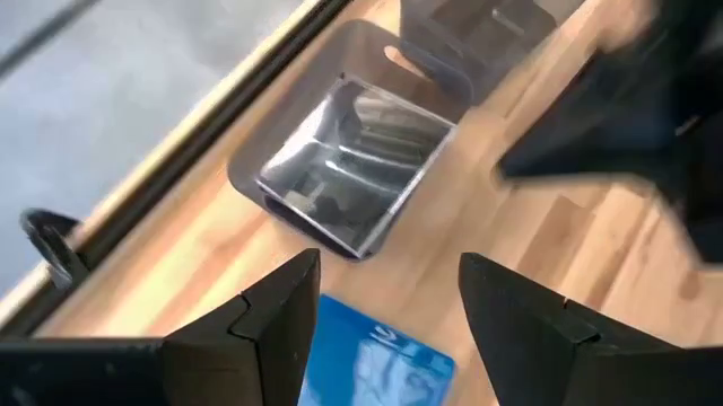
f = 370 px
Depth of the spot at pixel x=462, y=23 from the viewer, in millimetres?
~434 millimetres
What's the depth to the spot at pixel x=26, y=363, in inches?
~1.3 inches
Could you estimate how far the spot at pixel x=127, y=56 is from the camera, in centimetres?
~143.5 centimetres
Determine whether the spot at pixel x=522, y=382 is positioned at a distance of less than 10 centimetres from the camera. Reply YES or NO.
YES
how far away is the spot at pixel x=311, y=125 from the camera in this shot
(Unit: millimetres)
~368 millimetres
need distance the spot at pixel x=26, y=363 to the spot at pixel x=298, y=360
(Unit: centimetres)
~5.7 centimetres
